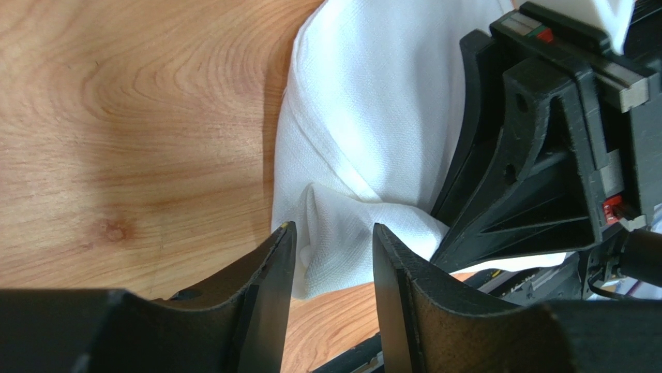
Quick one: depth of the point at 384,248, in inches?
I'd say 4.4 in.
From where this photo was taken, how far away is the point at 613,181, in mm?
I'd estimate 133 mm.
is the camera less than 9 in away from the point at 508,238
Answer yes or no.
yes
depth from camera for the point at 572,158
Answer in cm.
I'd say 12.5 cm.
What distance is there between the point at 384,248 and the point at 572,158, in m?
Roughly 0.080 m in a straight line.
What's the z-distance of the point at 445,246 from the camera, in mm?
The camera is 172 mm from the point at 445,246.
